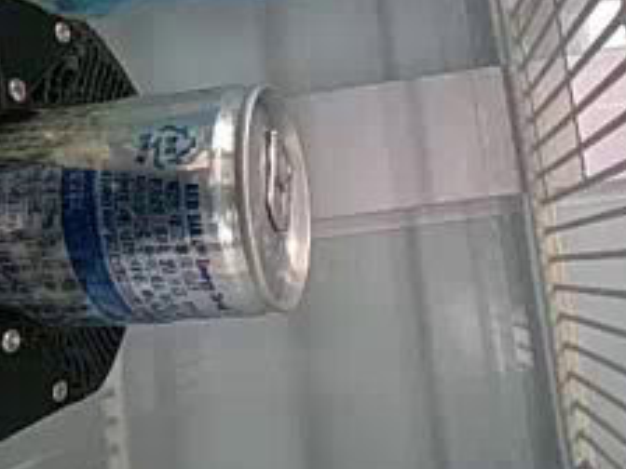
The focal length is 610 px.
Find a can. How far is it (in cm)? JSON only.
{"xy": [110, 213], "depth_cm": 12.9}
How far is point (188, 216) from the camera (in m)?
0.127
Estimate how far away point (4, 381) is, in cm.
12.8
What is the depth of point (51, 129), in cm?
13.8
